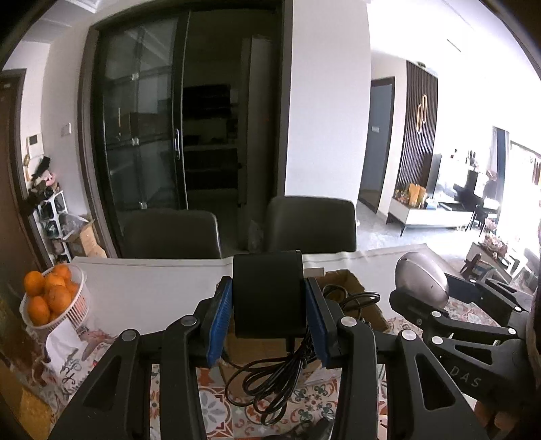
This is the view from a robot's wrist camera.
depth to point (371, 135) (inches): 126
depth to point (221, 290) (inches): 4
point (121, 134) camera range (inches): 45
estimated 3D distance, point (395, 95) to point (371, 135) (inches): 46
